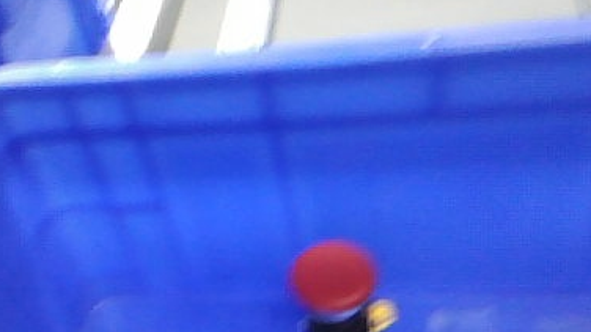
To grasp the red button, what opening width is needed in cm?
Looks like 3.6 cm.

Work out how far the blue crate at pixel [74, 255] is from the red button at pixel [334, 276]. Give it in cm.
15.0 cm

